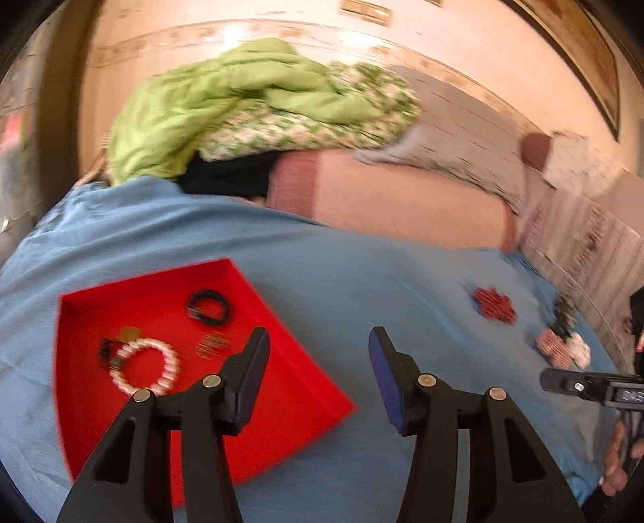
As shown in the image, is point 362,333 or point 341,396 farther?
point 362,333

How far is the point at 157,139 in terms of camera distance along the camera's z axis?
0.405 meters

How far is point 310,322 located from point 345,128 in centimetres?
46.0

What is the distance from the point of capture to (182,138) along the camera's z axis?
1.446 feet

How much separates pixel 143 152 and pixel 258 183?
30.1 centimetres

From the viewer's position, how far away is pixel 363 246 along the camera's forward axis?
0.506m

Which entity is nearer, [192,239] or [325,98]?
[192,239]

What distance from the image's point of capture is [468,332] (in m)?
0.329

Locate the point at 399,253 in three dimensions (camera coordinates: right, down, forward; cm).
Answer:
(17.1, -3.2, 51.3)

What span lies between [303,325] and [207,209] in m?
0.301

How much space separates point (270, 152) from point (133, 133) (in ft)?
1.186

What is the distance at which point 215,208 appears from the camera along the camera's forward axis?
1.443ft

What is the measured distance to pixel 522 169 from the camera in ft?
2.028

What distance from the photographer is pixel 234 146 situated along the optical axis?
49.4 centimetres

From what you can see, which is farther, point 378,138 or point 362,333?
point 378,138

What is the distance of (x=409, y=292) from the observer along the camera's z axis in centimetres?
39.2

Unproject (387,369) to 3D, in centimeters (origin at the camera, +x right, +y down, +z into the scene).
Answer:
(2.6, 3.8, 8.6)
